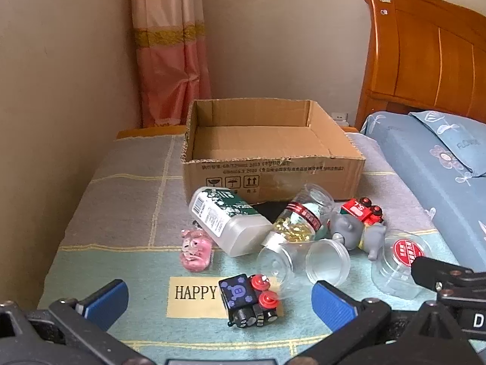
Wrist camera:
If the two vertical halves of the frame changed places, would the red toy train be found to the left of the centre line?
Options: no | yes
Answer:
yes
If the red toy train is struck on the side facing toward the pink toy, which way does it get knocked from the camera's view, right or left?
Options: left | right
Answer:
right
